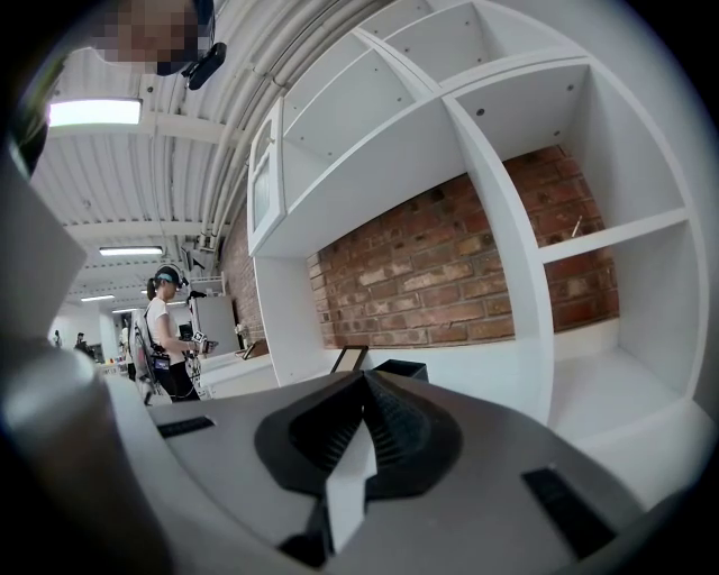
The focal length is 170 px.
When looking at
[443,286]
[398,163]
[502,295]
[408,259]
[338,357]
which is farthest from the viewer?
[338,357]

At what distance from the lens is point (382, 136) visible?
0.222m

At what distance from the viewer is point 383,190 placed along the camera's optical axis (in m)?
0.378

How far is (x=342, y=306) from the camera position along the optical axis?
725 mm

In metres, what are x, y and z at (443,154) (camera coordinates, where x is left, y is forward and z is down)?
(-0.163, 0.274, -0.273)

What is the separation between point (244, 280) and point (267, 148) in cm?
165.0

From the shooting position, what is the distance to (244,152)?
1.084 m

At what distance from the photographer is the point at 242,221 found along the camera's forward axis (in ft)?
5.576

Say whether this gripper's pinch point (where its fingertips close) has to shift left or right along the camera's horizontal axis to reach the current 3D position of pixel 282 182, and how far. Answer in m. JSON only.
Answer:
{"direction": "left", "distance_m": 0.216}

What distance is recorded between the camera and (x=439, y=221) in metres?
0.447

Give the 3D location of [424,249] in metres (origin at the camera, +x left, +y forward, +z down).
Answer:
(-0.183, 0.486, -0.115)

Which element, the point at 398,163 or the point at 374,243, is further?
the point at 374,243

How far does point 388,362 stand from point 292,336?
44.1 cm

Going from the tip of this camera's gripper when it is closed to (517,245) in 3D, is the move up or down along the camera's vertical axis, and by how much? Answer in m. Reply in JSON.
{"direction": "up", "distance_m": 0.102}

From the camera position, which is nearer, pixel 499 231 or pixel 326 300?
pixel 499 231

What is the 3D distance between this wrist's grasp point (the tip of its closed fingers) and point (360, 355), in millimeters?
464

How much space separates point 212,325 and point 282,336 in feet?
6.723

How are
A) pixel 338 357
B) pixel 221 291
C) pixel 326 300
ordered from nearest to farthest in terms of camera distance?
1. pixel 338 357
2. pixel 326 300
3. pixel 221 291

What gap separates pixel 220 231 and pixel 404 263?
282.1cm

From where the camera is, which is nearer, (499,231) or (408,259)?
(499,231)

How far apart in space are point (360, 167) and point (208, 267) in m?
4.051

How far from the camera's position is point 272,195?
0.405m

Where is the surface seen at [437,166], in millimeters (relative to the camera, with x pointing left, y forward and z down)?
(-165, 312, -271)

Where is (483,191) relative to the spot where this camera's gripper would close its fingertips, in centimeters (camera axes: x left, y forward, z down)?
(-21.8, 13.0, -22.3)

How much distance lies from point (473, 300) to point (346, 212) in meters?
0.423

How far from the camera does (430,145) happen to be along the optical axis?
0.820 ft

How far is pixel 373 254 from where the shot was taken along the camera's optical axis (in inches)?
23.67
